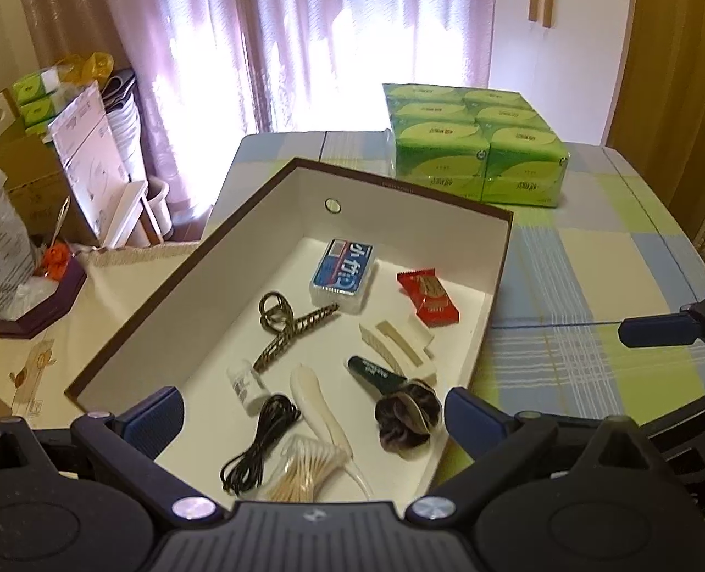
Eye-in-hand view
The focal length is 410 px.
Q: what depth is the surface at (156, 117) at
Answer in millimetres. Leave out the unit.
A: 1423
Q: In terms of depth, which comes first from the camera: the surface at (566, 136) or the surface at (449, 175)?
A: surface at (449, 175)
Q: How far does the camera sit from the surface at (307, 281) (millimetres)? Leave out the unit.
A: 469
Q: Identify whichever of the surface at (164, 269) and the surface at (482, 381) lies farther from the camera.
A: surface at (164, 269)
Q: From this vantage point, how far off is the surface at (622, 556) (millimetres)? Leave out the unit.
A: 41
